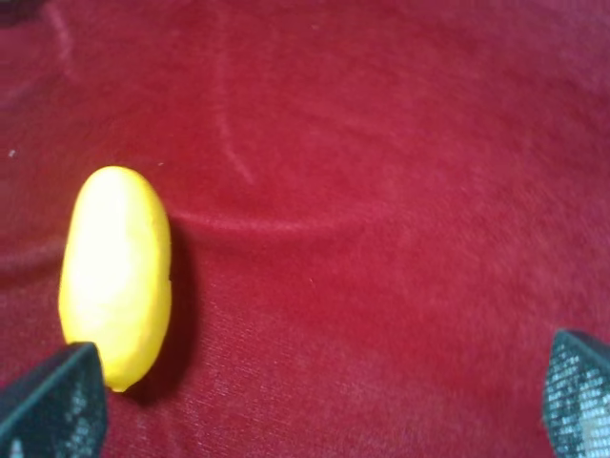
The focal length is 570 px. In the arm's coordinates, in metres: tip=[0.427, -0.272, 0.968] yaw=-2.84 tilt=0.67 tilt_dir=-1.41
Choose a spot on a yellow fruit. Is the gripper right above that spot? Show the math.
Yellow fruit: at (117, 272)
Where the gripper would land: (267, 387)
Error right in the image ≈ -0.082 m
Error up in the image ≈ 0.058 m
Image right, in the arm's axes = (cos(yaw), sin(yaw)) = (cos(-2.84), sin(-2.84)) = (-0.955, -0.297)
Image up, in the arm's axes = (-sin(yaw), cos(yaw)) = (0.297, -0.955)
Move = error right × image right + error up × image up = -0.082 × (-0.955, -0.297) + 0.058 × (0.297, -0.955) = (0.096, -0.031) m
Goal = tip + move = (0.427, -0.272) + (0.096, -0.031) = (0.523, -0.303) m
Length of the move = √(0.096² + (-0.031)²) = 0.101 m
Lined up (within 0.02 m)? 0.101 ≥ 0.02, so no
